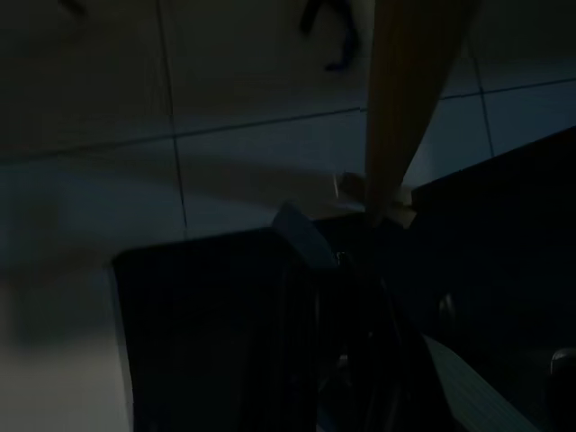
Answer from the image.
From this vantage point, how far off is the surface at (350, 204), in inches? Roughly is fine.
27

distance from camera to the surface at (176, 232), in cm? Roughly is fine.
67

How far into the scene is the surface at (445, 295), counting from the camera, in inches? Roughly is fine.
27

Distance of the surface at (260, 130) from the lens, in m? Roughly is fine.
0.71

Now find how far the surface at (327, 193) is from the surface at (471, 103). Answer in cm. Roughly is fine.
35

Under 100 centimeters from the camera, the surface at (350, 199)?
Yes

